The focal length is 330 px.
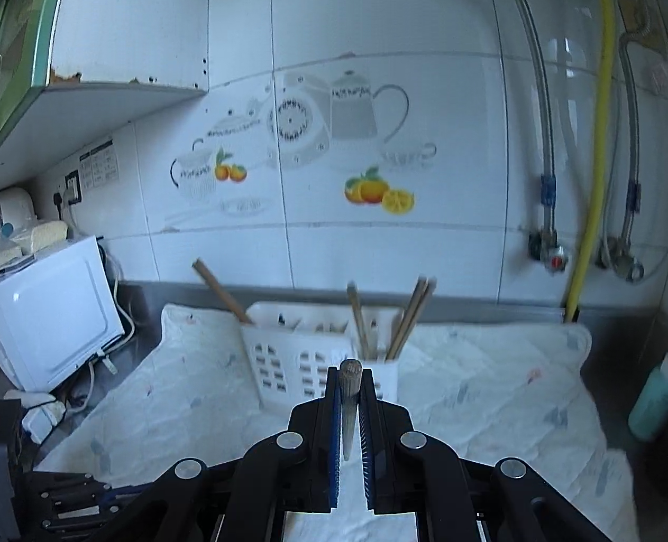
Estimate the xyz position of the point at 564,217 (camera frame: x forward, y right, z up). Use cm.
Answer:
(37.6, 32.6, 8.3)

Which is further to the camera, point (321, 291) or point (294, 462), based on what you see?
point (321, 291)

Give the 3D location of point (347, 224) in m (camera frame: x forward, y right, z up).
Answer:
(0.484, 0.019, 0.070)

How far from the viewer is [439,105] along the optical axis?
0.38m

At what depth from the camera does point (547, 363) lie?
1.367 feet

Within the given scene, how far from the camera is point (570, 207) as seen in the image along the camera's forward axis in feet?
1.20

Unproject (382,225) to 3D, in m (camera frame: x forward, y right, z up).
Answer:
(0.469, 0.070, 0.066)

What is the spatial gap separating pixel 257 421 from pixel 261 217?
31.5cm

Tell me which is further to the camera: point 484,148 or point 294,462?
point 484,148

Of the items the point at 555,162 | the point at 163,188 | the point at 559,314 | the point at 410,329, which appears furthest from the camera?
the point at 163,188

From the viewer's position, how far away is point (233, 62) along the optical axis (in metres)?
0.44

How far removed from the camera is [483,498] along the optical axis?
55 mm

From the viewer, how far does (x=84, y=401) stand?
1.385ft

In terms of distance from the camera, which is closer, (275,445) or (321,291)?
(275,445)

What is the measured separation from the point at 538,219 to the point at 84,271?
32.39 inches

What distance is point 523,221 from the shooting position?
40.1cm

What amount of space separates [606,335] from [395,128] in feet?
1.51

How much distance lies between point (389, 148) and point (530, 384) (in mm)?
407

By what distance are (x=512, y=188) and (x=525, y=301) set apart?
0.573 feet

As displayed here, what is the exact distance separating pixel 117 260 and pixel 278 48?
604 millimetres

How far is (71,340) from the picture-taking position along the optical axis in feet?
1.64

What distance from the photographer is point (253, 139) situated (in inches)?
18.79

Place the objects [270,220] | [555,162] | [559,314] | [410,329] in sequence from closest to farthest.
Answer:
[410,329]
[555,162]
[559,314]
[270,220]
